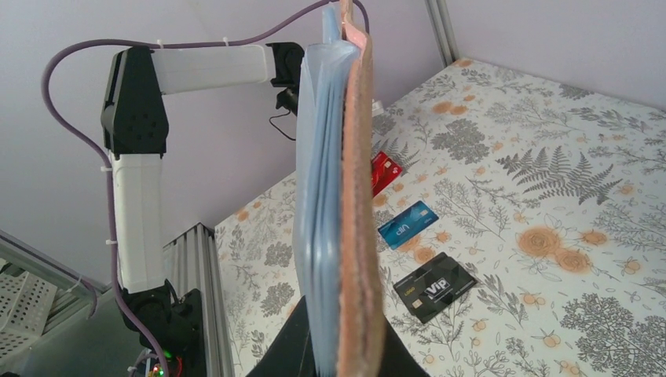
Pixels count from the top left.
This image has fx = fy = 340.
If I drew a straight line from the blue card @ (407, 224) to the black card @ (434, 287), how long would it be? 11.8 cm
Along whichever side is longest, how long is the blue card @ (407, 224)? 8.6 cm
